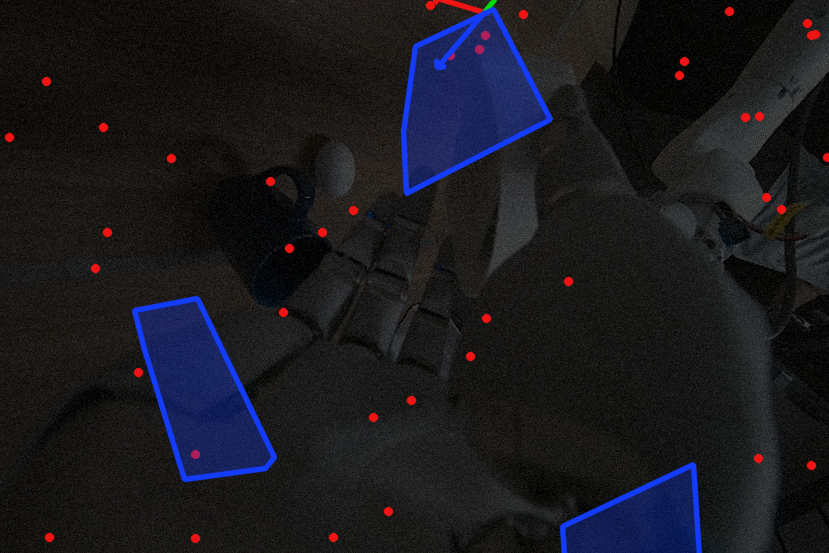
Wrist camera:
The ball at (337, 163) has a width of 4.3 centimetres.
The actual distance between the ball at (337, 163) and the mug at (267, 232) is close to 12.1 centimetres.
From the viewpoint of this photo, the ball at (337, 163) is 37.8 centimetres away.
